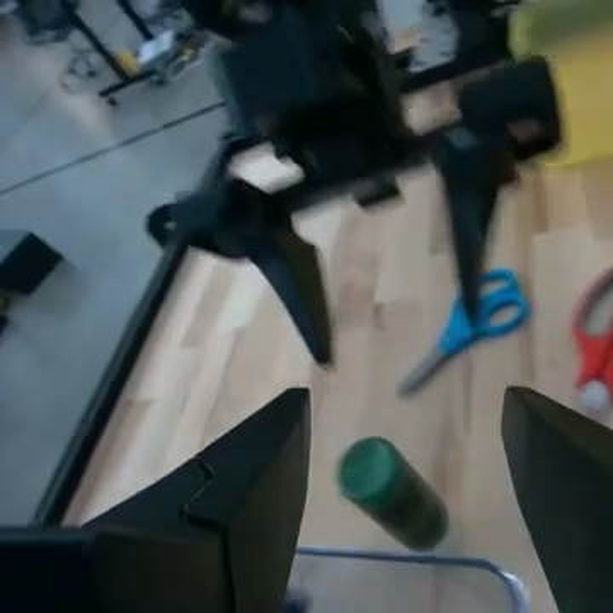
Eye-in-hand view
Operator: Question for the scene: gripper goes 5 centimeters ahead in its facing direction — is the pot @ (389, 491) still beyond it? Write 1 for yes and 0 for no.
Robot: 1
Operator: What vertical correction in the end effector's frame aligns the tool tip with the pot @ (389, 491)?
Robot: down by 10.9 centimeters
